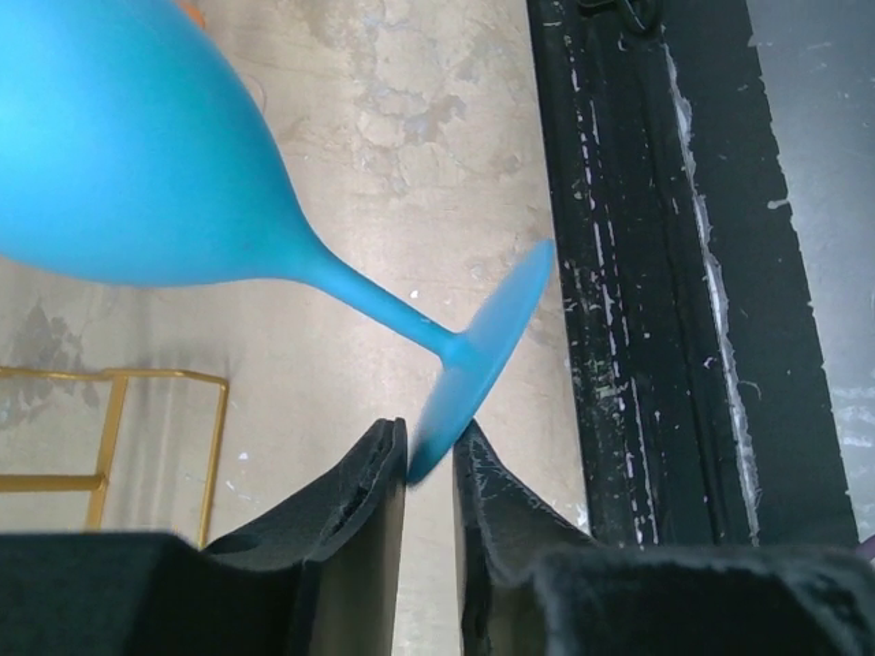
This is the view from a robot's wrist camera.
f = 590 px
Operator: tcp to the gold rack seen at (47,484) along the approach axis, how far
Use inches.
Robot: 3.3in
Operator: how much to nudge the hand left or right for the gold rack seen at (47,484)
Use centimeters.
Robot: 23.5cm to the left
